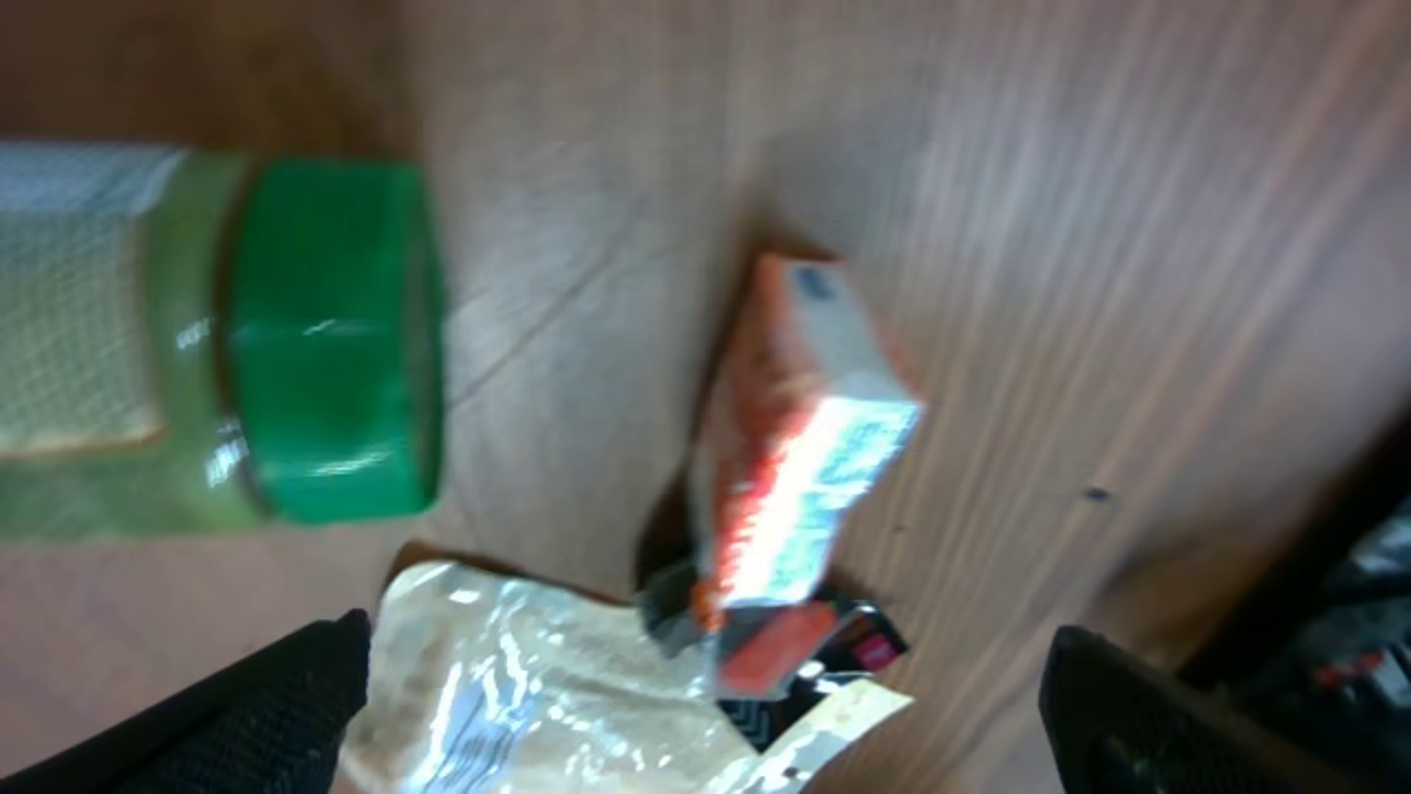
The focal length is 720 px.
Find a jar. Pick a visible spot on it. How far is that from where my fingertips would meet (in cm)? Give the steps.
Where the fingertips would meet: at (696, 657), depth: about 9.5 cm
Jar: at (223, 276), depth: about 10.0 cm
Forward = object depth - fingertip depth = 10.0 - 9.5 = 0.5 cm
Right of the fingertips: about -6.7 cm
Down from the fingertips: about -5.2 cm
Straight-line distance = sqrt(forward^2 + right^2 + down^2) = sqrt(0.5^2 + (-6.7)^2 + (-5.2)^2) = 8.5 cm
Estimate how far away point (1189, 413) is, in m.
0.25
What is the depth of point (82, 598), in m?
0.22
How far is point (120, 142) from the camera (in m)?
0.14
